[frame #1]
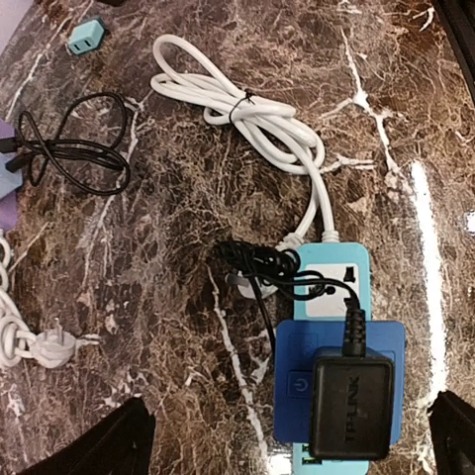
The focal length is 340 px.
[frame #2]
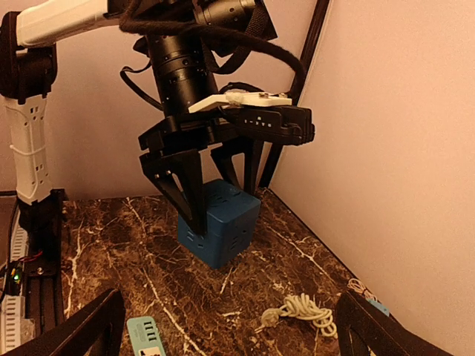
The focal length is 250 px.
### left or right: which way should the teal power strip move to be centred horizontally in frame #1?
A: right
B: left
B

